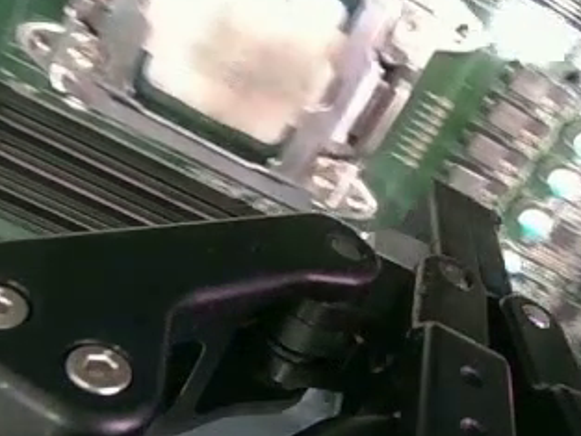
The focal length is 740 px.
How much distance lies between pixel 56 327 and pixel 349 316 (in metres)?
0.046

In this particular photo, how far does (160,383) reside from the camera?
7.7cm

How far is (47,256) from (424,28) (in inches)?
5.04

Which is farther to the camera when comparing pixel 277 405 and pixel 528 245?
pixel 528 245

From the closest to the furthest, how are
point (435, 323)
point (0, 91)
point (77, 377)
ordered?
point (77, 377)
point (435, 323)
point (0, 91)

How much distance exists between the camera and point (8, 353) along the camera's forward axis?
7.3 centimetres

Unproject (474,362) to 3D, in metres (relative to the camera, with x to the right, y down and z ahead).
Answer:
(0.025, 0.019, 0.095)

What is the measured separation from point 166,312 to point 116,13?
0.416 feet

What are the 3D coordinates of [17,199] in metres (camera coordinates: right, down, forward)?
(-0.078, -0.005, 0.226)

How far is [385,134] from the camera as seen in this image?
0.203 m

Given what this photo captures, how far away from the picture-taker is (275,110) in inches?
7.83

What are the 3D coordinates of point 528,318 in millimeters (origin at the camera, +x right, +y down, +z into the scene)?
(41, 17, 121)

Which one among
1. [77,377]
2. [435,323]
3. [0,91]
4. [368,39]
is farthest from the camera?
[0,91]

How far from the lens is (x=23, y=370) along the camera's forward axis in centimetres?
7.2

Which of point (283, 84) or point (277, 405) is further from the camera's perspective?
point (283, 84)

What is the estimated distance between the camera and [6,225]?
9.09 inches

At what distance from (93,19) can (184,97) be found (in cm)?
2.9

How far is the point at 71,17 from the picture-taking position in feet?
0.647

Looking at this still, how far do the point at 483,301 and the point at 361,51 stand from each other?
0.092 metres

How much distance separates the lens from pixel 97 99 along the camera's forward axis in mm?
207

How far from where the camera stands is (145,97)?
20.3 centimetres
